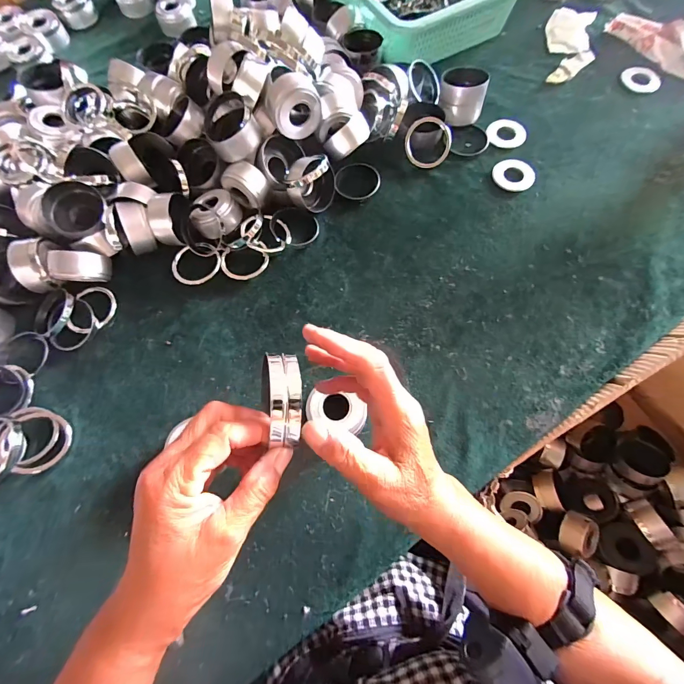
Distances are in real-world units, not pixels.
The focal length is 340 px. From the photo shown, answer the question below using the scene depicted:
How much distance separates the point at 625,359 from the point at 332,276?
0.369m

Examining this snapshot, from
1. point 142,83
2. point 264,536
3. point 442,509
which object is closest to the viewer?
point 442,509

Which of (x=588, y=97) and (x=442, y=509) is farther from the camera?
(x=588, y=97)

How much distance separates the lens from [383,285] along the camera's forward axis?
1.514 feet

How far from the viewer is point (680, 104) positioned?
52.9cm

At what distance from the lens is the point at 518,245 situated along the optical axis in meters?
0.472

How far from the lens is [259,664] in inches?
12.95

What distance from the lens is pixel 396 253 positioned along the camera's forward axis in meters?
0.481

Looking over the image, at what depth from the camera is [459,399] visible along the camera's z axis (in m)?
0.405

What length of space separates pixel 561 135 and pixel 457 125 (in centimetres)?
15.4

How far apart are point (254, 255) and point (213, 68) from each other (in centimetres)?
24.1

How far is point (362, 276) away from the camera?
0.470 m

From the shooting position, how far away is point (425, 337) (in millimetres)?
430

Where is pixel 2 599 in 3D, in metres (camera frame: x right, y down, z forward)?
(-0.355, 0.270, 0.359)

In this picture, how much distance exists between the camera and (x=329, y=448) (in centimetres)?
20.3

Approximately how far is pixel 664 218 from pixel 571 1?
0.473 metres

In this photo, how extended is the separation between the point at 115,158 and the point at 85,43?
431 mm

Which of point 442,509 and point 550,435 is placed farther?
point 550,435

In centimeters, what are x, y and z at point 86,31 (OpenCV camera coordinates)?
(-50.3, -61.1, 67.6)

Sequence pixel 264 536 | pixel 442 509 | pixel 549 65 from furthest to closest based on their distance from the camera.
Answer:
pixel 549 65 → pixel 264 536 → pixel 442 509

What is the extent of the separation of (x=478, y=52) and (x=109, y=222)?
0.653m

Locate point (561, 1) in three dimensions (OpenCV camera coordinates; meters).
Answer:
(0.401, -0.622, 0.627)

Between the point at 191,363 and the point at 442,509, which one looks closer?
the point at 442,509
